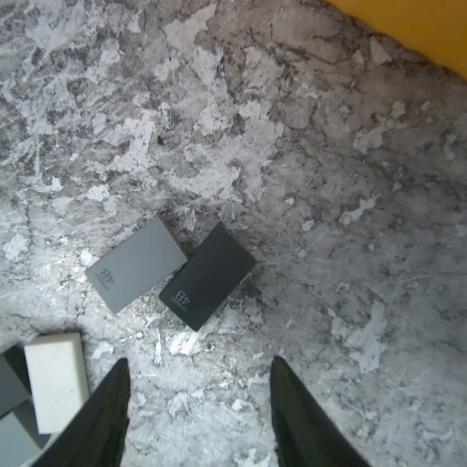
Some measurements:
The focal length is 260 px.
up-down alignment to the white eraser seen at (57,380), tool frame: down by 3.6cm
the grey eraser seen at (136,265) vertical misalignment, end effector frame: up by 1.6cm
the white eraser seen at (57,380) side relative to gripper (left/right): left
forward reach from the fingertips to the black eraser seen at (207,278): 4.0cm
